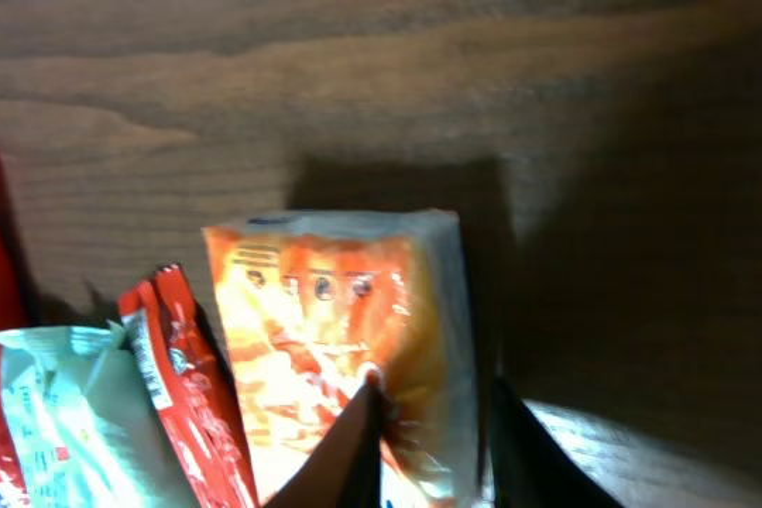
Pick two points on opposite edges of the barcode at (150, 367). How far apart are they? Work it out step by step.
Real size ≈ 3.2 cm
Edges: (133, 314), (164, 408)
Size in pixels = √((164 - 133)² + (408 - 314)²) = 99 px
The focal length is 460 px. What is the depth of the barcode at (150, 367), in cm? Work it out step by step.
Depth = focal length × real size / size in pixels = 460 × 3.2 / 99 = 14.9 cm
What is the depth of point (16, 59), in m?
0.16
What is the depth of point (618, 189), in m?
0.08
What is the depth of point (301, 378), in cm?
9.9
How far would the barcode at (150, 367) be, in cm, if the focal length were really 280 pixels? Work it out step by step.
Depth = focal length × real size / size in pixels = 280 × 3.2 / 99 = 9.1 cm
